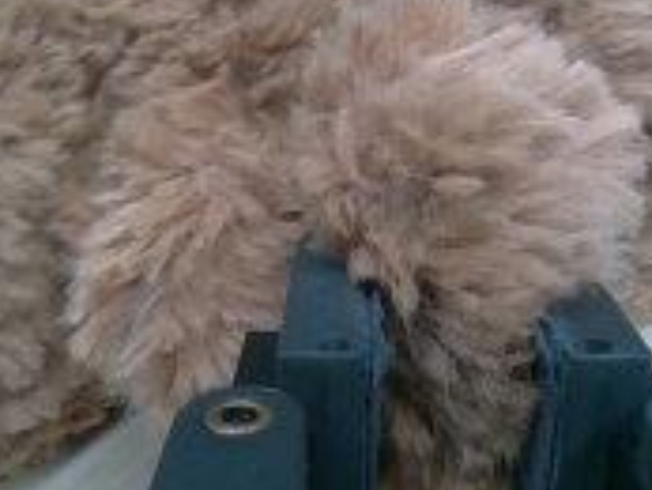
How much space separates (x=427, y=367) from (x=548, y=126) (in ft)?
0.098

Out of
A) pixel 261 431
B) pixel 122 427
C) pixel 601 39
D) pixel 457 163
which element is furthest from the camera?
pixel 122 427

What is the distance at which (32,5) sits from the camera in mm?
116

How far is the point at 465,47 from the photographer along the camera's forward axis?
0.097 meters

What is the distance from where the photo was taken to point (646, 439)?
0.226 feet

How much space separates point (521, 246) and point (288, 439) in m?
0.036

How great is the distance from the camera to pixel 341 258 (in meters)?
0.094

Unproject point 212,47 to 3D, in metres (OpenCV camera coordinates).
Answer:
(-0.016, -0.028, 0.116)

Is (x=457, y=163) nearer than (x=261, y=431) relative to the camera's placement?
No

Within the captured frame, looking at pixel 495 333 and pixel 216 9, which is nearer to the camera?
pixel 495 333

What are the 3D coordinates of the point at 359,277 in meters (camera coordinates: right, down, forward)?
(0.004, 0.004, 0.090)

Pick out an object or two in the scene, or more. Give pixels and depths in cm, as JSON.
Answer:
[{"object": "fluffy paw", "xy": [450, 156], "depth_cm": 9.0}]

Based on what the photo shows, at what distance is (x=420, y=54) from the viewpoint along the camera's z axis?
0.098 metres

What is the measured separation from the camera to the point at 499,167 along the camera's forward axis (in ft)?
0.292

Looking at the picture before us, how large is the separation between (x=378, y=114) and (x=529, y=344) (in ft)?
0.102

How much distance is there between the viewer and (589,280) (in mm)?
89

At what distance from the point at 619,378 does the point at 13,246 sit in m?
0.079

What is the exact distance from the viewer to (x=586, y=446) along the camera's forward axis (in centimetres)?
7.8
